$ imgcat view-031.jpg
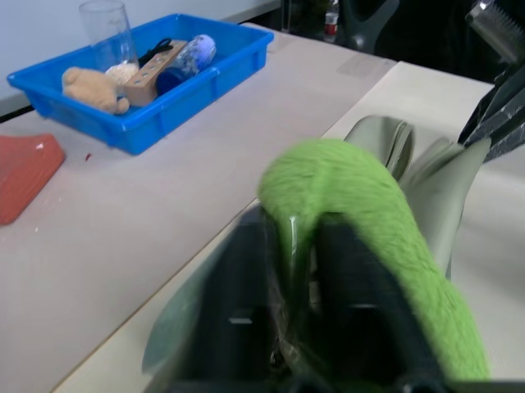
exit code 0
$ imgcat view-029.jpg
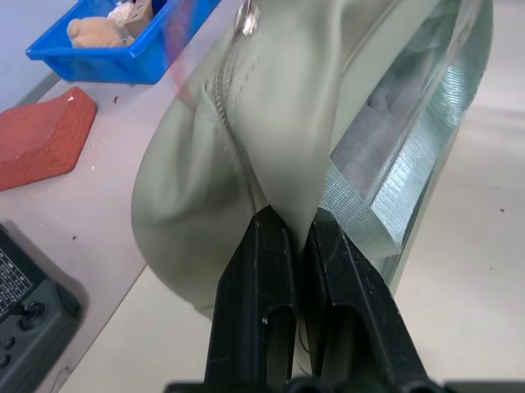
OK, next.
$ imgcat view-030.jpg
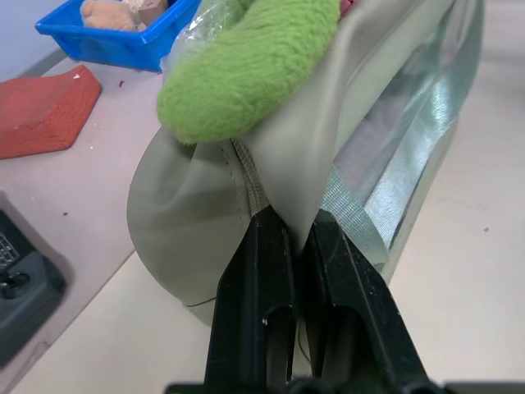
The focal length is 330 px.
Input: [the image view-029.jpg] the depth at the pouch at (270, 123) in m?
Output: Roughly 0.075 metres.
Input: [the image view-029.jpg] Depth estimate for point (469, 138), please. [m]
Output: Roughly 0.243 metres.
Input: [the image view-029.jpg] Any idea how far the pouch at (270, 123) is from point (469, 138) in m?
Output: Roughly 0.229 metres.
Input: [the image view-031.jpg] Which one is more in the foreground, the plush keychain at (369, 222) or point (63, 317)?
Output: The plush keychain at (369, 222).
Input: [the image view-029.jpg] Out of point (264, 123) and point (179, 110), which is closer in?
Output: Point (264, 123).
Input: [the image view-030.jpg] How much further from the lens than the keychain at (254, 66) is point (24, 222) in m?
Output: Roughly 0.261 metres.
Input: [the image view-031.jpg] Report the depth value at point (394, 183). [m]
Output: Roughly 0.093 metres.
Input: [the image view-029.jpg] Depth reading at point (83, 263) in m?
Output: Roughly 0.301 metres.
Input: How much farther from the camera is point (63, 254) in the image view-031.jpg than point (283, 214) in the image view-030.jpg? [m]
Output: 0.235 metres.
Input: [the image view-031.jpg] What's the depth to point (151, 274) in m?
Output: Roughly 0.298 metres.
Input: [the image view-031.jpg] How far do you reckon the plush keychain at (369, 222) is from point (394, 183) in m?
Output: Roughly 0.015 metres.
